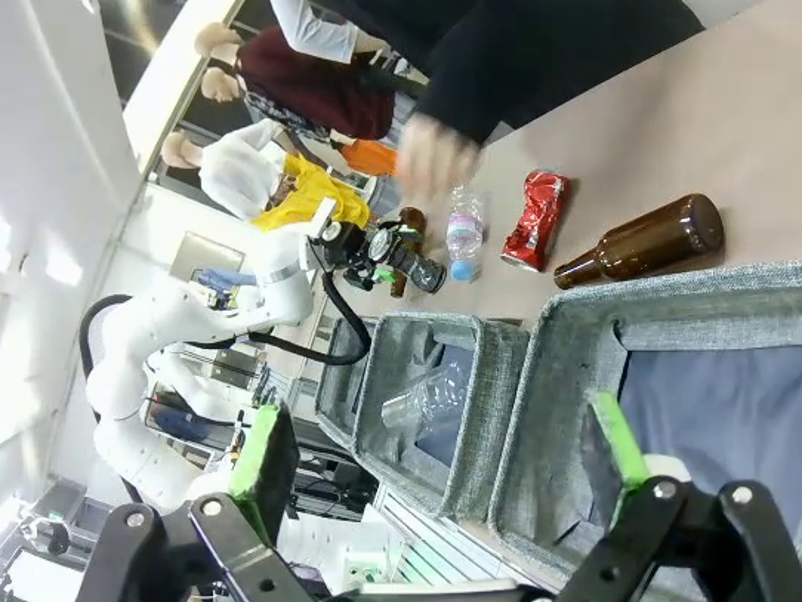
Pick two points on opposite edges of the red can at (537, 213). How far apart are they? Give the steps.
Actual size ≈ 12.4 cm
Edge pixels: (520, 265), (552, 171)
Apparent size = √((552 − 520)² + (265 − 171)²) = 99 px
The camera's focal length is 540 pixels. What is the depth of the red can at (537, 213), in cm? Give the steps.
Distance from the camera = focal length × actual size ÷ apparent size = 540 × 12.4 ÷ 99 = 67.6 cm
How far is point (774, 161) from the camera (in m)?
0.375
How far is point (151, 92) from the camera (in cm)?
488.7
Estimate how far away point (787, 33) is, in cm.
38.4
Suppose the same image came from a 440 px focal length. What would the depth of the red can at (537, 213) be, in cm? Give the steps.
Distance from the camera = focal length × actual size ÷ apparent size = 440 × 12.4 ÷ 99 = 55.1 cm
